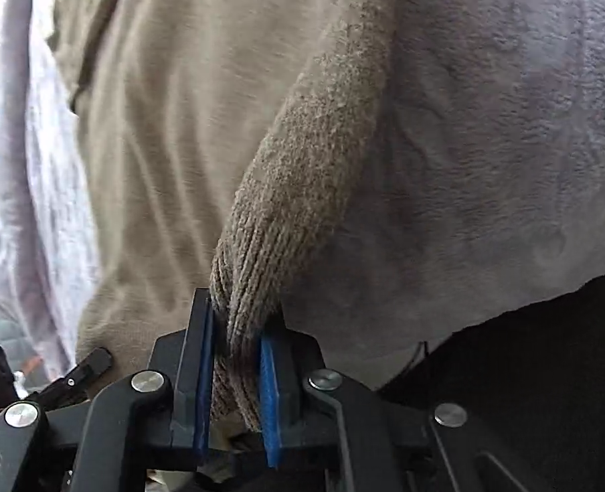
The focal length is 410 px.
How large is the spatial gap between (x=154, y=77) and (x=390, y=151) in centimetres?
16.0

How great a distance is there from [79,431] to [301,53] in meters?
0.127

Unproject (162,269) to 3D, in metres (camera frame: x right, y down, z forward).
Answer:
(-0.086, 0.016, 0.246)

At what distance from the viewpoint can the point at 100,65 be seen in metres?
0.302

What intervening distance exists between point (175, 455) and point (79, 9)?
0.433m

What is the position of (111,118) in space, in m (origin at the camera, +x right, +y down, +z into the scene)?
(-0.145, -0.097, 0.281)

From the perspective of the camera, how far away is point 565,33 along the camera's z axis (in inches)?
3.10

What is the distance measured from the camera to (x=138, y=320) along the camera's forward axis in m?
0.284

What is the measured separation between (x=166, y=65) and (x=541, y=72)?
0.190 meters

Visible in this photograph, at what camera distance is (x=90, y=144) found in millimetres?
344

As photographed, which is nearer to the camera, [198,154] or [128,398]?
[128,398]

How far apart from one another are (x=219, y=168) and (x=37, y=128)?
0.578m

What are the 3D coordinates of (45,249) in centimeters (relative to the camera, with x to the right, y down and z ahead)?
(-47.5, 1.7, 66.4)

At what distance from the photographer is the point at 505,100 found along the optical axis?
9.8 centimetres

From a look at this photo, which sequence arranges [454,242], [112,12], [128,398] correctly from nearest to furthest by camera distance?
[128,398]
[454,242]
[112,12]

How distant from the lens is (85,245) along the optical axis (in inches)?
19.02

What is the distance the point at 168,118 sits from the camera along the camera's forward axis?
0.210m

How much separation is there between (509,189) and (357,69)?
0.055m

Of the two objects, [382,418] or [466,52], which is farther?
[466,52]

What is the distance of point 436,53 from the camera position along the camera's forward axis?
10.5cm

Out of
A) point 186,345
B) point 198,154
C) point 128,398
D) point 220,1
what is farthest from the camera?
point 198,154

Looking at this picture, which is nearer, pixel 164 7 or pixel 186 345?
pixel 186 345

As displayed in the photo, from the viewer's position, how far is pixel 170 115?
208mm
